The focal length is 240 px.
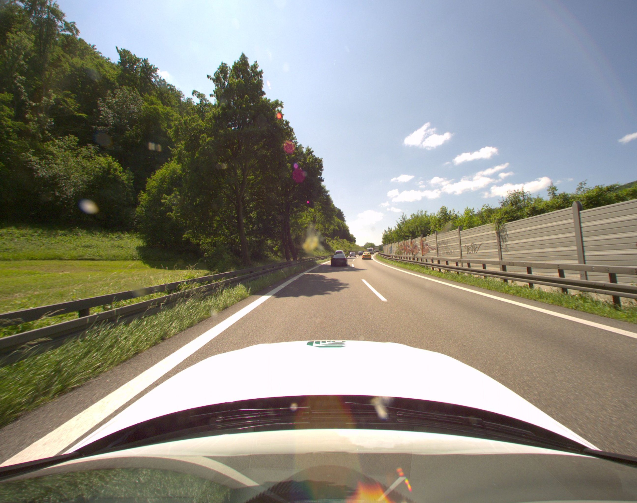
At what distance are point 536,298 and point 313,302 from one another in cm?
718

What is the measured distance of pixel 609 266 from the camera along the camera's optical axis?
20.5 ft

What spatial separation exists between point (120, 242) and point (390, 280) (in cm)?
3275

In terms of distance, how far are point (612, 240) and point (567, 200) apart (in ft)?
16.9

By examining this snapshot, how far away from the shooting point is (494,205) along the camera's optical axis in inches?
619

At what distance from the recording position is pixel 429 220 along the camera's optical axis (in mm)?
31324

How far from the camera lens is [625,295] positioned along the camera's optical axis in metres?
5.77

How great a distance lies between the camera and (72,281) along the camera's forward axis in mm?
15299

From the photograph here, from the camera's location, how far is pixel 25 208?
103 ft

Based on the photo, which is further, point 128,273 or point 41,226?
point 41,226

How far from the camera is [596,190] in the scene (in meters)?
10.9

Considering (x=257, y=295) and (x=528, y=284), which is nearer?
(x=257, y=295)

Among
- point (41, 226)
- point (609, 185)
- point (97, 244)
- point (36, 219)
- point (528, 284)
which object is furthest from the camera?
point (36, 219)

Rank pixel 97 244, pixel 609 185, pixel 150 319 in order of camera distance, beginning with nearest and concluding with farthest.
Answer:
pixel 150 319
pixel 609 185
pixel 97 244

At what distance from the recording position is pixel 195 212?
1575 cm

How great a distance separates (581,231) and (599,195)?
4608 mm

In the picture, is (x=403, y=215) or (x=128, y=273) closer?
(x=128, y=273)

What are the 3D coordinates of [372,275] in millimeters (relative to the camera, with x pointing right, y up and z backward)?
(3308, -1683, -15939)

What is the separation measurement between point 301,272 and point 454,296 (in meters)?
12.6

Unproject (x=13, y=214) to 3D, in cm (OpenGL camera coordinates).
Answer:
(-3890, 444, -2995)

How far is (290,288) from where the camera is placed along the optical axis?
10.4 m

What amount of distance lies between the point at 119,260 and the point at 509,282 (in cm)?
3145

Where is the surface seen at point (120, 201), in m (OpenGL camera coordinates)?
(-29.80, 7.13, -35.13)
